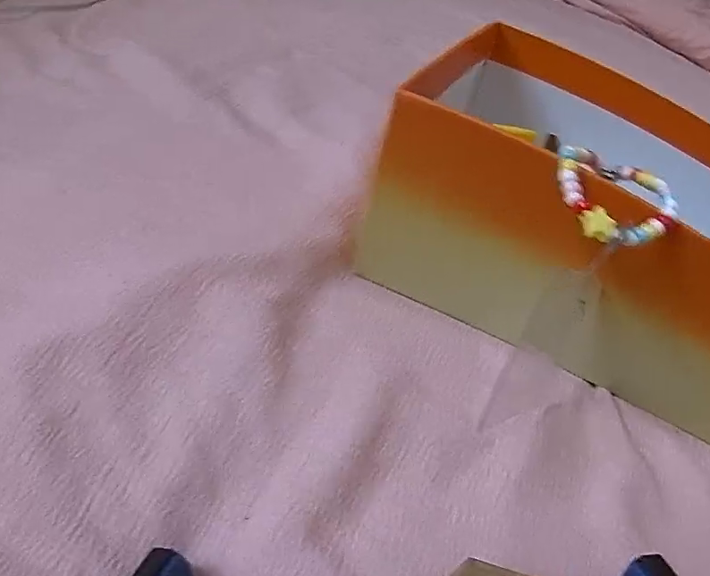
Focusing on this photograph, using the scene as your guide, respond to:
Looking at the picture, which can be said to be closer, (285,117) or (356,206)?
(356,206)

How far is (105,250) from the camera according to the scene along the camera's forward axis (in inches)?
6.29

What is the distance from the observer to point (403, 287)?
0.568ft

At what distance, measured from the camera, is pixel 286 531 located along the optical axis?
109 millimetres

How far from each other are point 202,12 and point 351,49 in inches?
4.93

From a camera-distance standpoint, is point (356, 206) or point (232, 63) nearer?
point (356, 206)

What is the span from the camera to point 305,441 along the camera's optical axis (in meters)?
0.126

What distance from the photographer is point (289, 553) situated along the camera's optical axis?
10.5 centimetres

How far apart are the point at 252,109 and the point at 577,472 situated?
0.677 ft

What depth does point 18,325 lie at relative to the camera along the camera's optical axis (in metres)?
0.132

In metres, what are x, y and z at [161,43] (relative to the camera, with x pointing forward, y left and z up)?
(0.308, 0.121, 0.159)

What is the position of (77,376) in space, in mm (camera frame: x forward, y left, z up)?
(125, 70, -19)

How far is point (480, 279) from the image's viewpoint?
16.0 centimetres

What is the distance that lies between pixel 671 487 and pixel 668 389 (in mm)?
31

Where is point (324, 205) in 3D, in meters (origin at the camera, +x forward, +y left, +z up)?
(0.196, 0.011, 0.030)

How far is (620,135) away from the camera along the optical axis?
0.228m

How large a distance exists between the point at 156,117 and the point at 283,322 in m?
0.136

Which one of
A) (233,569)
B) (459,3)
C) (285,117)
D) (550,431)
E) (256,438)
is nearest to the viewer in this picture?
(233,569)

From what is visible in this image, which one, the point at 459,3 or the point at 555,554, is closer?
the point at 555,554

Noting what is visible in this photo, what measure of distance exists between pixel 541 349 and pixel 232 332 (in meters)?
0.093

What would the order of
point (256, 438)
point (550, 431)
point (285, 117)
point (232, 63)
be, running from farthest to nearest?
point (232, 63) → point (285, 117) → point (550, 431) → point (256, 438)

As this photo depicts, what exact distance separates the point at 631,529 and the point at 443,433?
0.059 metres

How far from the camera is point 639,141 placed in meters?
0.226
